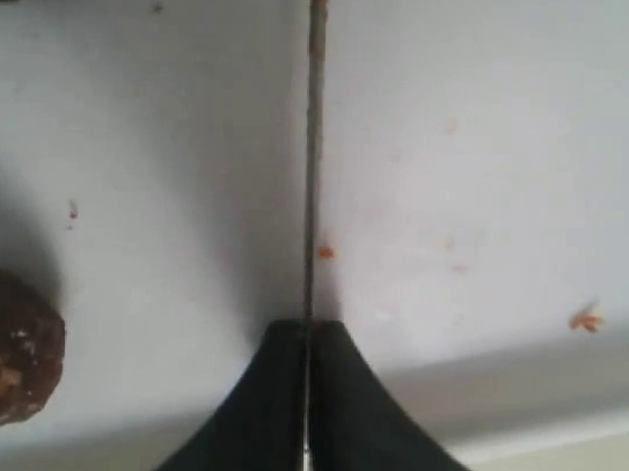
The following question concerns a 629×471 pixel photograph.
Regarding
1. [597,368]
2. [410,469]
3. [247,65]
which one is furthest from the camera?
[597,368]

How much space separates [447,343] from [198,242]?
0.189ft

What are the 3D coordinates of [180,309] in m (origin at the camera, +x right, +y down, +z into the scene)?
(-0.028, 0.015, 0.118)

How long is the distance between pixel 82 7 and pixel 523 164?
0.089 meters

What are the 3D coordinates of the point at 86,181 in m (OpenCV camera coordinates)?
(-0.044, -0.011, 0.109)

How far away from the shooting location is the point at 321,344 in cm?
10.5

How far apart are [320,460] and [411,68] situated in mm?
73

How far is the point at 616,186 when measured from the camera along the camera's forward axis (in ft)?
0.391

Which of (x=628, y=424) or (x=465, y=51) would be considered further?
(x=628, y=424)

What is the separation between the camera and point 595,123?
0.115 meters

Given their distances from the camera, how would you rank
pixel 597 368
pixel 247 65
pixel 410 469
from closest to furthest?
pixel 410 469 < pixel 247 65 < pixel 597 368

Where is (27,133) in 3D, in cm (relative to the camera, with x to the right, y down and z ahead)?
(-5.4, -1.9, 10.6)

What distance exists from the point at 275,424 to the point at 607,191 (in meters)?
0.084

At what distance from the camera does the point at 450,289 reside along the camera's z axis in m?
0.123

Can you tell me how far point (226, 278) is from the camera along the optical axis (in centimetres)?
11.7

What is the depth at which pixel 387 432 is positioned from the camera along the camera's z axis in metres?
0.079

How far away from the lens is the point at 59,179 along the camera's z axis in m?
0.109

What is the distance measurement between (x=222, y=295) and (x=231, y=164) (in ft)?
0.090

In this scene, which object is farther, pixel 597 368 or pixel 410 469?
pixel 597 368

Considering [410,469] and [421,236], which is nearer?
[410,469]

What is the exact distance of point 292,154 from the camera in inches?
4.38

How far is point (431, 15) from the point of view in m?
0.106

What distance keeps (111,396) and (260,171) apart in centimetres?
5.7
